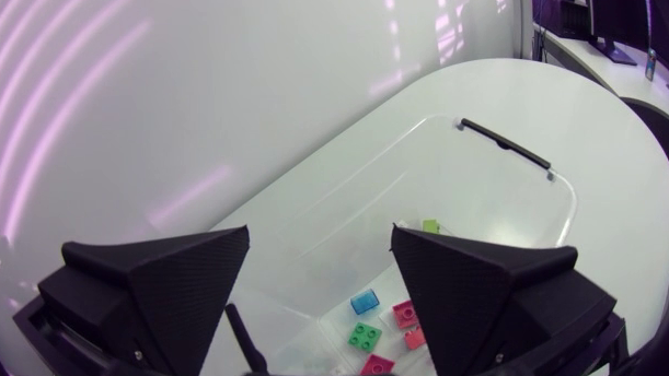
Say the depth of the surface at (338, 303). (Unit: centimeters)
approx. 32.0 cm

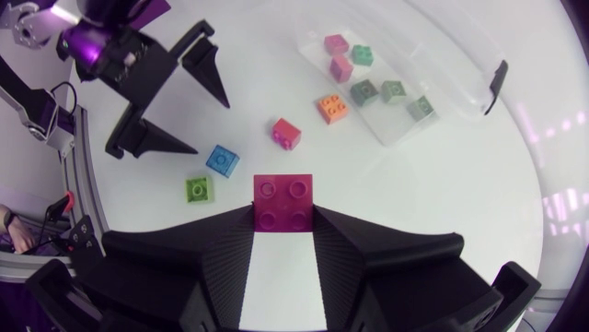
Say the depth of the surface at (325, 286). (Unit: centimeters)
approx. 7.5 cm

